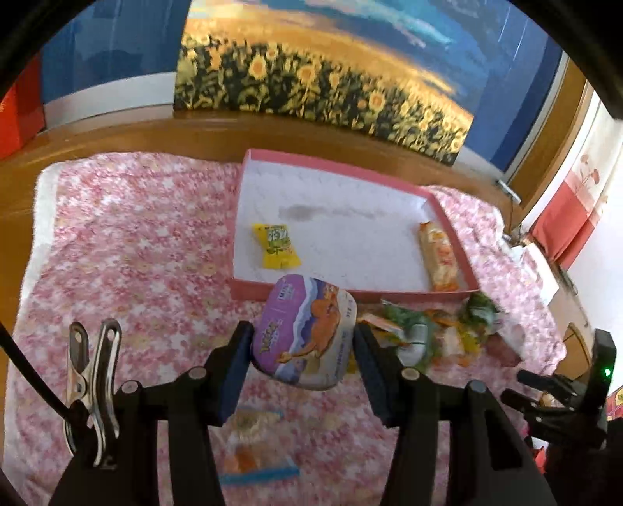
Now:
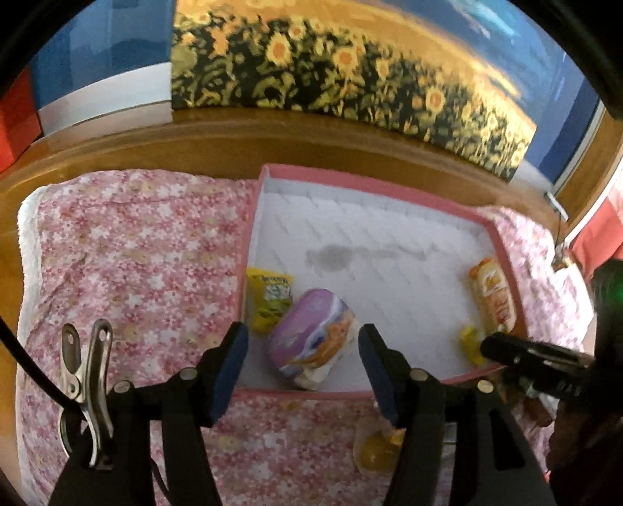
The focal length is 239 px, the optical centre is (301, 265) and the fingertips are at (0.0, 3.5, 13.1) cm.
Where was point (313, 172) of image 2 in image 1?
[284, 155]
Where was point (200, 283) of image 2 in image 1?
[198, 230]
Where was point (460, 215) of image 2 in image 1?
[403, 190]
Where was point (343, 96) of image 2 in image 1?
[304, 101]
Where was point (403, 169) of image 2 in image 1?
[353, 155]
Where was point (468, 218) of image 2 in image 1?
[411, 192]
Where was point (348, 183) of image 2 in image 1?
[311, 163]
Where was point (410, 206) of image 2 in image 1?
[361, 181]
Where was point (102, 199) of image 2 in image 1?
[118, 171]
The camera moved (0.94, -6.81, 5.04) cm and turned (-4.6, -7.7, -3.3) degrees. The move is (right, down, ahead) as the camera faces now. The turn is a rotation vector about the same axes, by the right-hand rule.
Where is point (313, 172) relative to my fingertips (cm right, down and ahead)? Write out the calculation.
Same point in image 1: (284, 155)
Lens distortion: too large to triangulate
Estimated depth ≈ 19.6 cm
Right of the camera ≈ 1.1 cm
Down from the camera ≈ -8.1 cm
From the fingertips = (right, down, depth) - fingertips = (1.1, -8.1, 19.6) - (0.0, 3.5, 13.1) = (1.1, -11.6, 6.5) cm
If I closed now, would that point be between the fingertips? no
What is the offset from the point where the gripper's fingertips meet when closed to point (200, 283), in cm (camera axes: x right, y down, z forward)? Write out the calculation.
Same point in image 1: (198, 230)
Lens distortion: small
With the camera's turn undone = (198, 230) rotated by (4.6, 7.7, 3.3) degrees = (236, 207)
Disparity in y = 207 - 283 = -76 px
Pixels from centre = 207 - 265 = -58 px
Depth = (focal length * move down - pixels from centre * move ahead) / disparity = (239 * (-6.81) - (-58) * 5.04) / (-76) = (-1627.59 - (-292.32)) / (-76) = -1335.27 / (-76) = 17.6 cm
Right of the camera ≈ -7.9 cm
Down from the camera ≈ 1.4 cm
From the fingertips = (right, down, depth) - fingertips = (-7.9, 1.4, 17.6) - (0.0, 3.5, 13.1) = (-7.9, -2.1, 4.5) cm
If I closed now, would that point be between the fingertips? no
